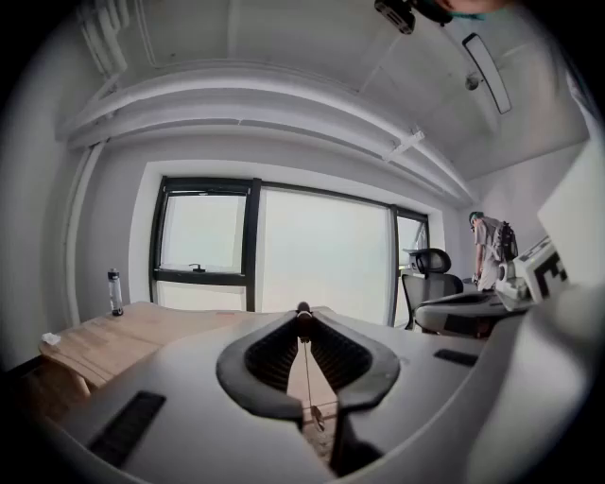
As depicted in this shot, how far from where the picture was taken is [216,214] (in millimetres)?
1171

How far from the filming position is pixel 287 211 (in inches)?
54.04

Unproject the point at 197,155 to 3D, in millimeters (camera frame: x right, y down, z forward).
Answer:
(-801, -659, 845)

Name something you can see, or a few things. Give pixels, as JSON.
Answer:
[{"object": "thin metal spoon", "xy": [306, 369]}, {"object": "person", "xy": [487, 249]}, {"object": "small bottle", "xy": [113, 291]}]

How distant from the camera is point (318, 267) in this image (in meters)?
1.409

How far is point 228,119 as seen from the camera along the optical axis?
776 millimetres

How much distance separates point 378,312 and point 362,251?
0.834 meters

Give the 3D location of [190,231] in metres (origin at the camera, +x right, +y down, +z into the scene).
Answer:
(-1.006, -0.095, 1.095)

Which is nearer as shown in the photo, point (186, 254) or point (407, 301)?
point (407, 301)

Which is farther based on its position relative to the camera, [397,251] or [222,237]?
[397,251]

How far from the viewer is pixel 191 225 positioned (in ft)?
3.608

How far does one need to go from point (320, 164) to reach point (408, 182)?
1240 millimetres

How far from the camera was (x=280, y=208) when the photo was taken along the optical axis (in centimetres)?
135.5

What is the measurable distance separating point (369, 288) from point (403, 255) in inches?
31.41

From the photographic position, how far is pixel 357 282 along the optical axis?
1527 mm

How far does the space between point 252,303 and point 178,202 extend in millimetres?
1161

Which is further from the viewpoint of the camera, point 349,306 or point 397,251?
point 397,251

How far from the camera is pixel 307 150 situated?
3.628 ft
